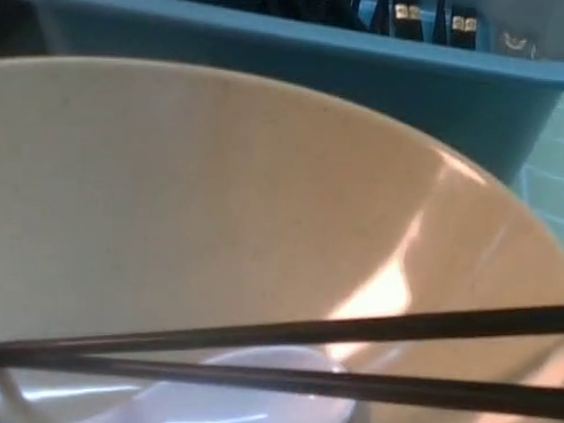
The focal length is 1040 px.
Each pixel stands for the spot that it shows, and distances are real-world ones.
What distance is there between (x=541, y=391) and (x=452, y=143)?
0.596ft

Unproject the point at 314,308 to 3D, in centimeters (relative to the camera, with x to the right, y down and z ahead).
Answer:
(0.9, 2.8, 29.6)

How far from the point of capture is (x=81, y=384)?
0.310 metres

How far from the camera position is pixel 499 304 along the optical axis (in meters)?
0.259

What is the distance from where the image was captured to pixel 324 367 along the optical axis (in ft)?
0.928

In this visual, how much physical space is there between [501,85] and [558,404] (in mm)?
170

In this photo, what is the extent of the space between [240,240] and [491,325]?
0.317ft

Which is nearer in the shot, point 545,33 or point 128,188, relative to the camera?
point 128,188

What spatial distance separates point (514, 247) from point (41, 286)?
5.44 inches

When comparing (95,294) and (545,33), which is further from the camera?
(545,33)

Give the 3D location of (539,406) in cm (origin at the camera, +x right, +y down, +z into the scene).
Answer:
(5.3, 4.0, 20.9)

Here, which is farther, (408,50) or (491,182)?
(408,50)

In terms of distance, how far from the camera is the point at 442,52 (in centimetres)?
35.5

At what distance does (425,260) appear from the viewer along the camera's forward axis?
0.924ft

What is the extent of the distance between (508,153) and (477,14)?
0.217 meters

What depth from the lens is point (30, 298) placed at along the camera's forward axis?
31.1 cm

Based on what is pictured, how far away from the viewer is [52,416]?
11.86 inches

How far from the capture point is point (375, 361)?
0.283m

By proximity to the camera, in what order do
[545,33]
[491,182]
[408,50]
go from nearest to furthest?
[491,182]
[408,50]
[545,33]

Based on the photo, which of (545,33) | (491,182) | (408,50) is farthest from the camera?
(545,33)

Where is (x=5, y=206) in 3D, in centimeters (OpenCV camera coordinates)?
(-7.8, -0.1, 31.3)

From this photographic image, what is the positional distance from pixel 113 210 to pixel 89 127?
26mm

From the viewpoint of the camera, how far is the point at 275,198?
1.008 feet
